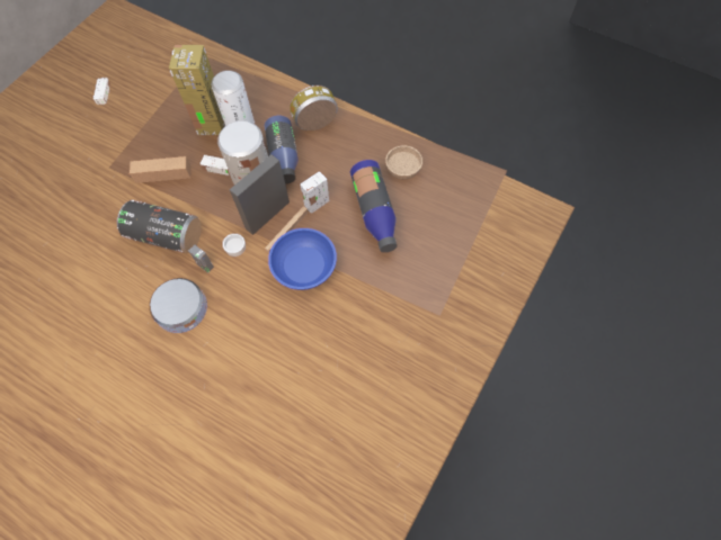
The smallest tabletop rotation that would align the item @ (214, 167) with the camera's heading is 75 degrees.
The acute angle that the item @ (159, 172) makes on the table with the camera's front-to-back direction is 86 degrees.
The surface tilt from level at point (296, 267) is 0 degrees.
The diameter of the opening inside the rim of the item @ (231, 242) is 0.033 meters.
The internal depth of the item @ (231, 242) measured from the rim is 0.012 meters.
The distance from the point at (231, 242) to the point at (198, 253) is 0.078 meters.
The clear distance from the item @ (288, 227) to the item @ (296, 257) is 0.010 meters.
